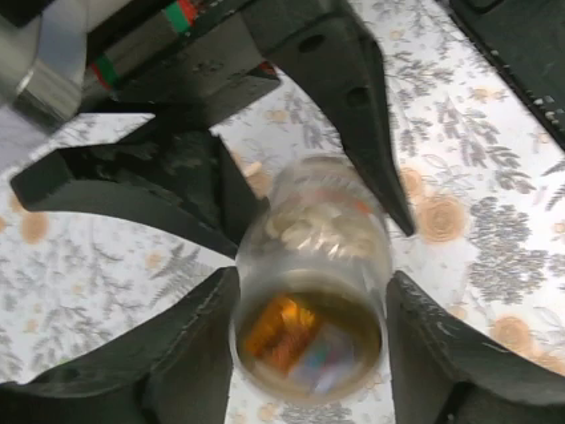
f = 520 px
- From the camera, how far is the surface at (342, 313)?
- Depth: 126 mm.
- Work out whether the surface at (250, 395) or the surface at (521, 420) is the more distant one.
- The surface at (250, 395) is further away.
- How far from the surface at (235, 17) is the surface at (132, 137)?
- roughly 71 mm
- What's the depth of the surface at (539, 277) in this frame?
- About 383 mm.
- How far away from the viewer does the surface at (132, 137) sit?
- About 178 mm from the camera.
